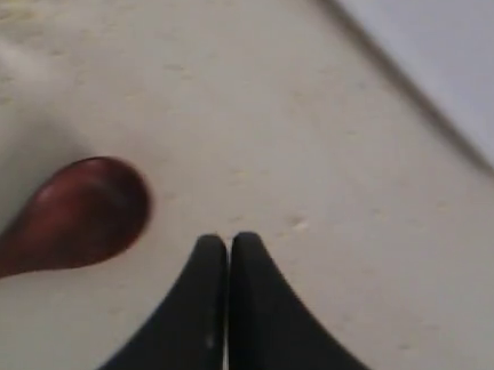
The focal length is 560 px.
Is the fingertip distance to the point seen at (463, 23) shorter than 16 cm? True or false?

false

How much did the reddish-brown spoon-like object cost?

Can't tell from the photo.

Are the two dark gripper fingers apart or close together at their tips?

They are close together, with only a thin gap between the tips.

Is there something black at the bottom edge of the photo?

Yes, there is.

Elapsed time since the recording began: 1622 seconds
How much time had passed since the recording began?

1622 seconds had passed since the recording began.

